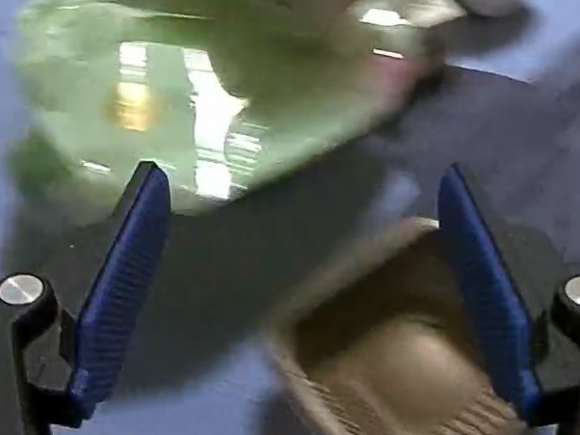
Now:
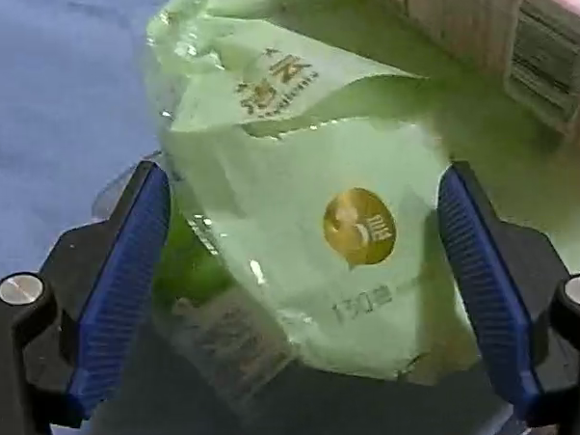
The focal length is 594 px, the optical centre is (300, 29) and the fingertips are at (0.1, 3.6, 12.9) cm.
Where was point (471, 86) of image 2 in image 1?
[242, 17]
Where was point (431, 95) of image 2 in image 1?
[211, 29]
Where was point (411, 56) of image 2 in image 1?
[204, 6]
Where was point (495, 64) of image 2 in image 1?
out of view
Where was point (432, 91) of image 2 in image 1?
[211, 25]
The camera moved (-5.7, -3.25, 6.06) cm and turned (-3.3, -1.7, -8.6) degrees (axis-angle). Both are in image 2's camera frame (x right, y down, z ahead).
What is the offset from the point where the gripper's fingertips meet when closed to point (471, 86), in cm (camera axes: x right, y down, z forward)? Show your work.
Match in image 1: (242, 17)
Lens distortion: small
Corrected for the turn = (242, 17) rotated by (3.3, 1.7, 8.6) degrees = (265, -24)
Disparity in x = 265 - 471 = -206 px
Pixels from centre = 265 - 300 = -35 px
Depth = (focal length × move right - pixels from centre × move ahead) / disparity = (594 × (-5.7) - (-35) × 6.06) / (-206) = (-3385.8 - (-212.1)) / (-206) = -3173.7 / (-206) = 15.4 cm
Right of the camera ≈ 4.6 cm
Down from the camera ≈ 1.5 cm
Offset = (right, down, depth) - fingertips = (4.6, 1.5, 15.4) - (0.1, 3.6, 12.9) = (4.5, -2.1, 2.5) cm
If I closed now, would that point be between the fingertips? no
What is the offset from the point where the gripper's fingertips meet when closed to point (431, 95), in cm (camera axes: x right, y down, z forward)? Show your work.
Match in image 1: (211, 29)
Lens distortion: small
Corrected for the turn = (211, 29) rotated by (3.3, 1.7, 8.6) degrees = (232, -17)
Disparity in x = 232 - 431 = -199 px
Pixels from centre = 232 - 300 = -68 px
Depth = (focal length × move right - pixels from centre × move ahead) / disparity = (594 × (-5.7) - (-68) × 6.06) / (-199) = (-3385.8 - (-412.08)) / (-199) = -2973.72 / (-199) = 14.9 cm
Right of the camera = (x - centre x) × depth / focal length = (431 - 300) × 14.9 / 594 = 3.3 cm
Down from the camera = (y - centre y) × depth / focal length = (95 - 29) × 14.9 / 594 = 1.7 cm
Offset = (right, down, depth) - fingertips = (3.3, 1.7, 14.9) - (0.1, 3.6, 12.9) = (3.2, -1.9, 2.0) cm
If I closed now, would that point be between the fingertips? no
